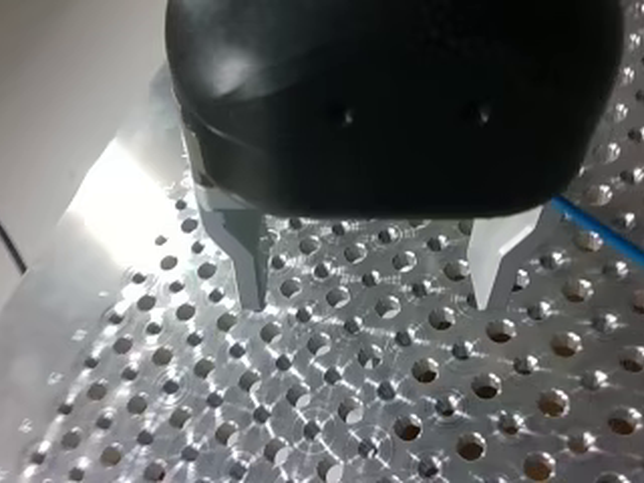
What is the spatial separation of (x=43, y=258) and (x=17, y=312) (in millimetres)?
28

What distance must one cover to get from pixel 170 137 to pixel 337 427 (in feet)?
0.574

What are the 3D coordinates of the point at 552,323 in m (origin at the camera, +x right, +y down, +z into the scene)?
(0.076, 0.027, 0.201)

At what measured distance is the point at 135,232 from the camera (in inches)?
10.92

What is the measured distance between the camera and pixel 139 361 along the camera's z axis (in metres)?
0.239

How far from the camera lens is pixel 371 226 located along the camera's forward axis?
24.1cm

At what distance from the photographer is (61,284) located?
273mm

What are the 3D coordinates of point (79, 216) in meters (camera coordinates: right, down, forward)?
(-0.116, -0.012, 0.295)

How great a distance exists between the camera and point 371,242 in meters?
0.238

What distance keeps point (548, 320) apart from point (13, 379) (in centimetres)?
21.0

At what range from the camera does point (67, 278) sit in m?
0.274

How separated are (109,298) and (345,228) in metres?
0.105

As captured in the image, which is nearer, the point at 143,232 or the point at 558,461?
the point at 558,461

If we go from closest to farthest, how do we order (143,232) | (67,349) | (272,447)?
(272,447)
(67,349)
(143,232)

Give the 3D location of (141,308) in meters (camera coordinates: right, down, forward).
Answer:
(-0.075, 0.028, 0.253)

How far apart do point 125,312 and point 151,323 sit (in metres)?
0.015

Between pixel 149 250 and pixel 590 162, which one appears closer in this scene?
pixel 590 162

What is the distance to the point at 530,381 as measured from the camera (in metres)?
0.193

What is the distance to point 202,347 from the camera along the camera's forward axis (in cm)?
23.4

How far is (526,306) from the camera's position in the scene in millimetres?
206

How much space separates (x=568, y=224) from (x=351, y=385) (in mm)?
96

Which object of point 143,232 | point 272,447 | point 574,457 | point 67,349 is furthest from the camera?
point 143,232

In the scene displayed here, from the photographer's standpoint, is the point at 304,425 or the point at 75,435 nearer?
the point at 304,425
